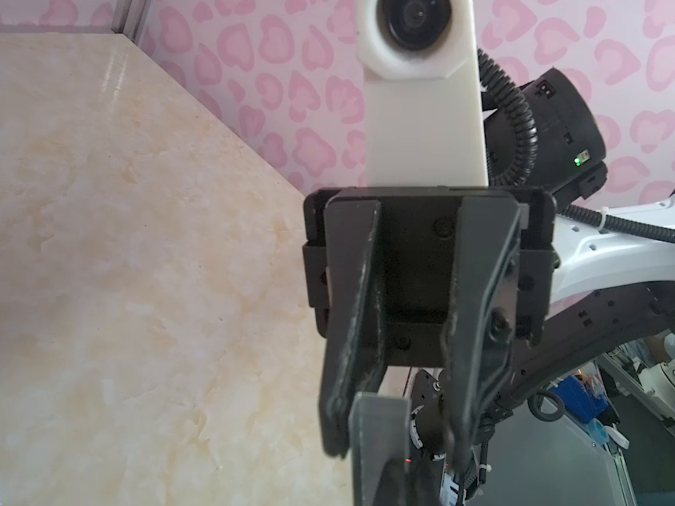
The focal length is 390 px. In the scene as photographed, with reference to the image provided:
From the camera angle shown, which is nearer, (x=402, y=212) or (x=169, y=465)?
(x=402, y=212)

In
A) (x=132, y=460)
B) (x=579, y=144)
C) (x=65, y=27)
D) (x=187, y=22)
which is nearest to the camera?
(x=579, y=144)

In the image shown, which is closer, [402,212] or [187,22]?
[402,212]

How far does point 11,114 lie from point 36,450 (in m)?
0.373

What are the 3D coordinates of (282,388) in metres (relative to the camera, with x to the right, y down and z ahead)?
(-0.059, 0.149, 0.475)

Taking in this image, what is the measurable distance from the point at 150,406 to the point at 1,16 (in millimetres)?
565

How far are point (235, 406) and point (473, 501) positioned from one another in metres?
0.345

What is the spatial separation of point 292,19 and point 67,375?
1.921ft

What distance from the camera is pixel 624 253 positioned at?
263 millimetres

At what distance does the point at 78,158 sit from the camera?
1.747ft

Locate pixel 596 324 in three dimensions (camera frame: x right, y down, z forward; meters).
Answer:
(0.263, 0.068, 0.355)

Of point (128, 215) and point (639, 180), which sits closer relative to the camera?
point (128, 215)

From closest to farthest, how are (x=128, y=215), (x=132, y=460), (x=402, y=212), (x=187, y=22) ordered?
(x=402, y=212) < (x=132, y=460) < (x=128, y=215) < (x=187, y=22)

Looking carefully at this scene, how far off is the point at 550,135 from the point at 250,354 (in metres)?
0.394

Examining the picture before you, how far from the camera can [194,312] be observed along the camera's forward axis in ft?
1.576

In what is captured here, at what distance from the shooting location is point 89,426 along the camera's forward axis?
1.191 feet

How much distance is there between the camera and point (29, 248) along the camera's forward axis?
435 mm

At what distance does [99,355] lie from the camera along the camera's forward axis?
403mm

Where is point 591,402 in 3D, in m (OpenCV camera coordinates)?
(0.560, 0.308, 0.771)

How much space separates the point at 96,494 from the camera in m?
0.337

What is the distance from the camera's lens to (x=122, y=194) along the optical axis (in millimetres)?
534

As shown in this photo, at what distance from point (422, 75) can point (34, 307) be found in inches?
16.25

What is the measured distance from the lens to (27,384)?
1.189 ft
